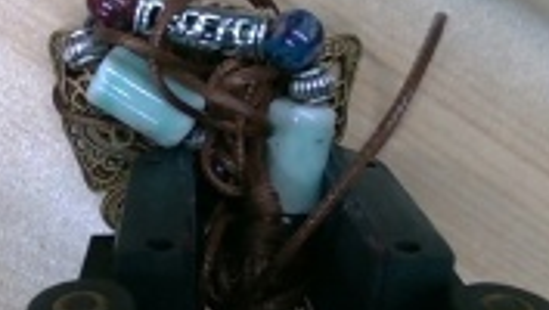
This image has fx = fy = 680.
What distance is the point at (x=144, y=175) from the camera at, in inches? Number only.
3.3
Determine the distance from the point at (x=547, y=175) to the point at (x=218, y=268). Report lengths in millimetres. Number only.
59
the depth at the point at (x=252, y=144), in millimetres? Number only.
85
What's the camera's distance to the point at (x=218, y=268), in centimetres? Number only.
8.7
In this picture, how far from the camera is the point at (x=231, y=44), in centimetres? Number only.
8.3
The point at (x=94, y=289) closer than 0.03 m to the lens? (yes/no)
No.
